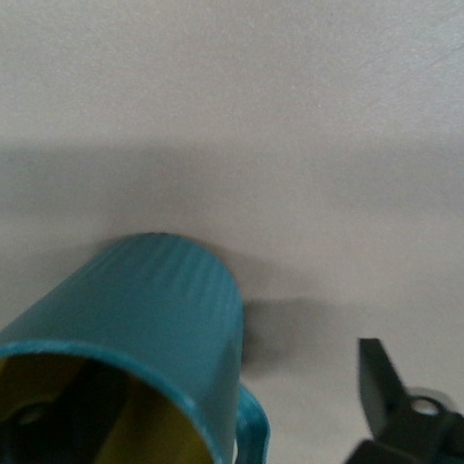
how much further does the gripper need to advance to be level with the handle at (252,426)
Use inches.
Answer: 0.9in in the pointing direction.
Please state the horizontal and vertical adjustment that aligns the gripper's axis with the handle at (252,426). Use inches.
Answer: Go 0.1in right and 1.8in down.
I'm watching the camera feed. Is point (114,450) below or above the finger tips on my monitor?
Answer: In the picture, point (114,450) is below the finger tips.
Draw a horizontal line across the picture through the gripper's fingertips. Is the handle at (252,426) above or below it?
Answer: The handle at (252,426) appears below the gripper's fingertips in the picture.
